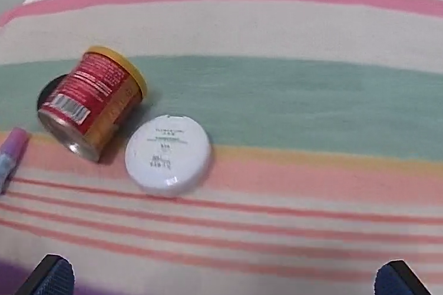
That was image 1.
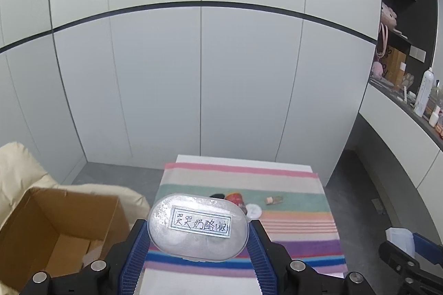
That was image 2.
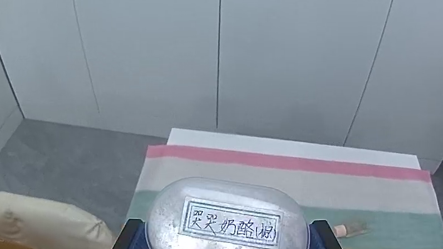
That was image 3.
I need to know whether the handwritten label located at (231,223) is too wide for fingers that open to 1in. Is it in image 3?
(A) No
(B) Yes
(A) No
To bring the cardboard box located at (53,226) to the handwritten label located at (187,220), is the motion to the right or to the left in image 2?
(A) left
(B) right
(B) right
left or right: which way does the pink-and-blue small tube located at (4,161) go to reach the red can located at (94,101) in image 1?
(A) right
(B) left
(A) right
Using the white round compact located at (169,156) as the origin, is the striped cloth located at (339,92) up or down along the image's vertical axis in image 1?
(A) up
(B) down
(A) up
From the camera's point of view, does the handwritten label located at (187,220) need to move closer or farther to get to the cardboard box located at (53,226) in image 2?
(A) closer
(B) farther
(B) farther
